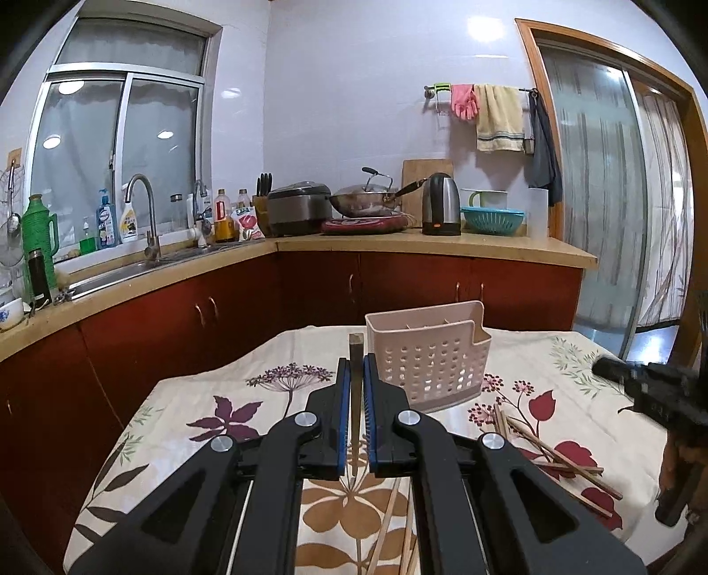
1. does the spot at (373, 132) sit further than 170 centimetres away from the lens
No.
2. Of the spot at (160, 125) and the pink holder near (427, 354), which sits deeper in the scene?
The spot at (160, 125).
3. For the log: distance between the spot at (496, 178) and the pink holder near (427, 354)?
About 115.9 centimetres.
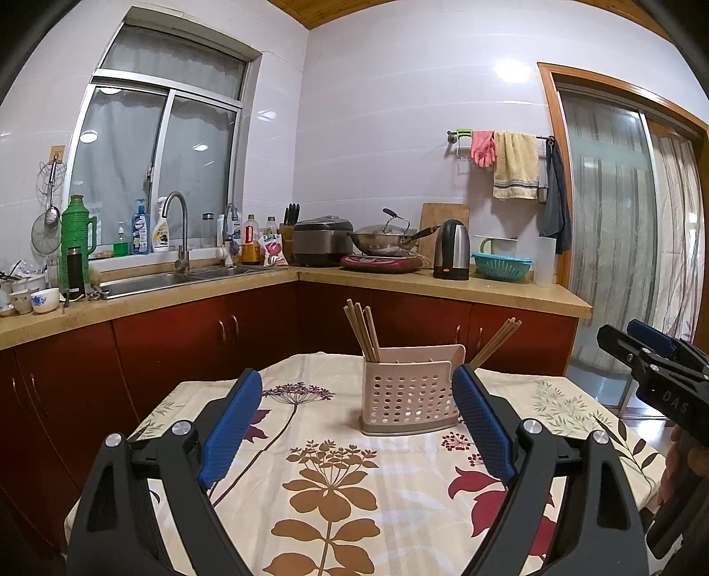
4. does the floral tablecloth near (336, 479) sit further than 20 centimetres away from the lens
Yes.
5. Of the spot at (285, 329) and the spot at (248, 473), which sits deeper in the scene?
The spot at (285, 329).
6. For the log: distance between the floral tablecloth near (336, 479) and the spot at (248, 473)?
About 13.3 centimetres.
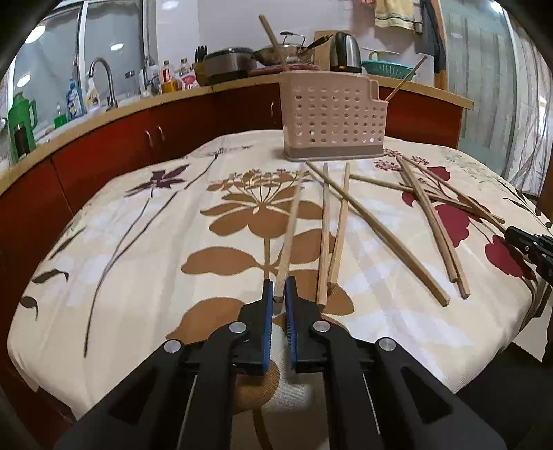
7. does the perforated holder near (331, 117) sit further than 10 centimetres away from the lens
Yes.
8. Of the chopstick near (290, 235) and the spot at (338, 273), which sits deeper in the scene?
The chopstick near (290, 235).
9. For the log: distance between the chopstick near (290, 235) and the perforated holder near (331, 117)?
About 22.1 centimetres.
